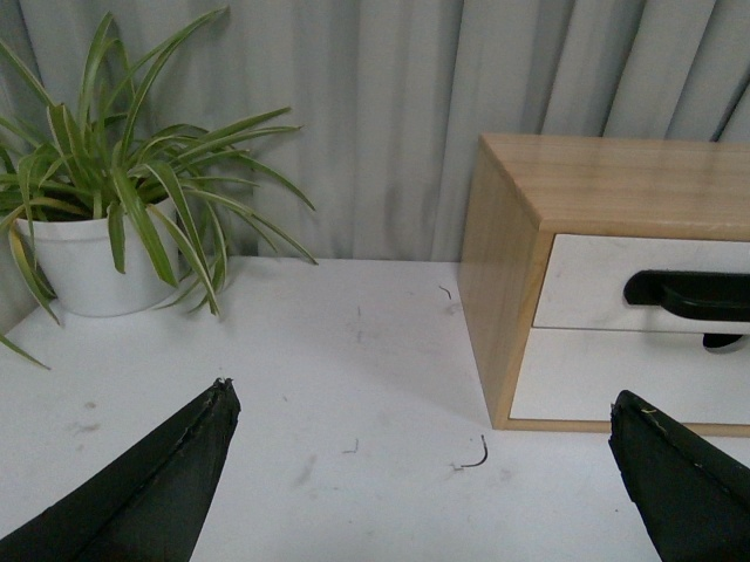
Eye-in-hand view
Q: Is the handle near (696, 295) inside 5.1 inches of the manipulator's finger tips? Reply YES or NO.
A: NO
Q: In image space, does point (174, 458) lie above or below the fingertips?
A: below
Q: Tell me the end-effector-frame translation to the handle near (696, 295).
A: right by 8.7 inches, down by 4.0 inches, forward by 8.1 inches
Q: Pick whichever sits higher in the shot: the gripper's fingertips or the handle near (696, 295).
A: the handle near (696, 295)
